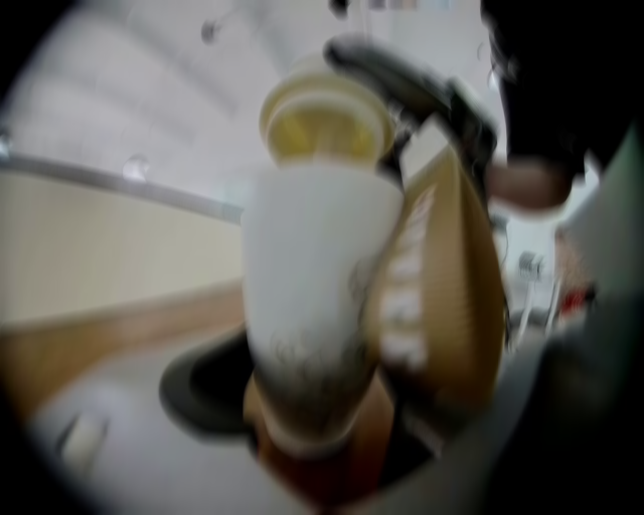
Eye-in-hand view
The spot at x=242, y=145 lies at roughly 2.2 m from the camera.
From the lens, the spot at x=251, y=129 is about 2.2 m away.
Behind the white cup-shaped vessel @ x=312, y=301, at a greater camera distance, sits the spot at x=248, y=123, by 2.2 m.
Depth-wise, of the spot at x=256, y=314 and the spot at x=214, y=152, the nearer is the spot at x=256, y=314.
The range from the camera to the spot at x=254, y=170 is 2.2 m.
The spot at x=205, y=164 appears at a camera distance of 2.5 m.
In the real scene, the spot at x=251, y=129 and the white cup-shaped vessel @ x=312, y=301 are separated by 3.4 m, point to point.
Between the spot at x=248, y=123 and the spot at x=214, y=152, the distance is 0.9 m.
